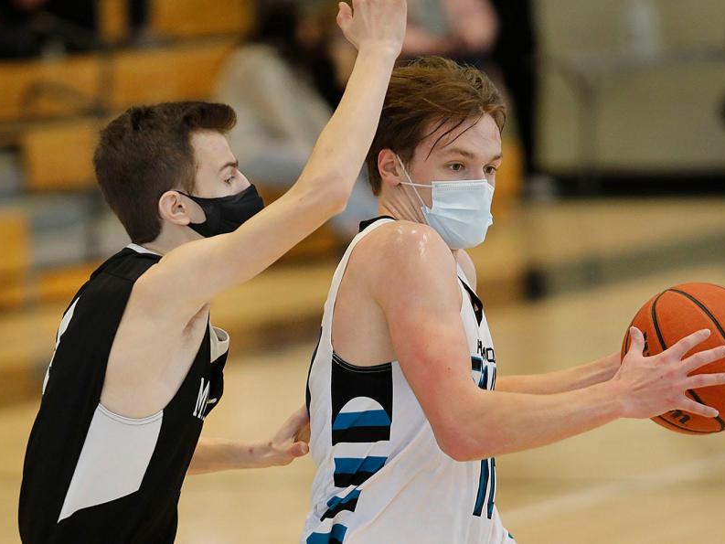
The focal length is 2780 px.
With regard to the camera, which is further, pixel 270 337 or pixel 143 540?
pixel 270 337

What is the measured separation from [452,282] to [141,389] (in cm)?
60

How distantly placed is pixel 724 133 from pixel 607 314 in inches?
411

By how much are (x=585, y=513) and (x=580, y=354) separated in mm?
4224

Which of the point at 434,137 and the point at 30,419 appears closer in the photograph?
the point at 434,137

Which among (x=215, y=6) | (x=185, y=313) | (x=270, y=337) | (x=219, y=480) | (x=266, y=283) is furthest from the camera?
(x=215, y=6)

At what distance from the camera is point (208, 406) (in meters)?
5.13

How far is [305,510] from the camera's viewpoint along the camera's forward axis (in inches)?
361

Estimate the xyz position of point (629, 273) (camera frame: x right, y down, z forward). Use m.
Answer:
(1.70, 0.01, 17.65)

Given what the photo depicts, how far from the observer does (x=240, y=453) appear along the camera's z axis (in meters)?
5.45

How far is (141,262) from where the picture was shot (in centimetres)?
483

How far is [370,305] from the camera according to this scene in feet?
15.0

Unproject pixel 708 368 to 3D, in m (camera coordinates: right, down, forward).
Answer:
(0.61, 0.17, 4.94)

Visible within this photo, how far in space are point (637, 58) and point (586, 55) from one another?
2.18 feet

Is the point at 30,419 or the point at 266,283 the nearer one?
the point at 30,419

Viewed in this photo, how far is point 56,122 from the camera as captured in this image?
64.6ft

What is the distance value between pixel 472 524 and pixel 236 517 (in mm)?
4388

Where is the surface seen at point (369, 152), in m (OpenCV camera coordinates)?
(0.01, -0.22, 5.13)

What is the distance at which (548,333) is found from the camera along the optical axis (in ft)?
47.0

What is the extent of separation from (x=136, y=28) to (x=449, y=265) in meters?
17.3

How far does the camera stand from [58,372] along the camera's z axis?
4.76m

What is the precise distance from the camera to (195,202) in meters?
4.96

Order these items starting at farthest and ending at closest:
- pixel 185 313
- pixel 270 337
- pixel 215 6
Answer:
pixel 215 6 → pixel 270 337 → pixel 185 313
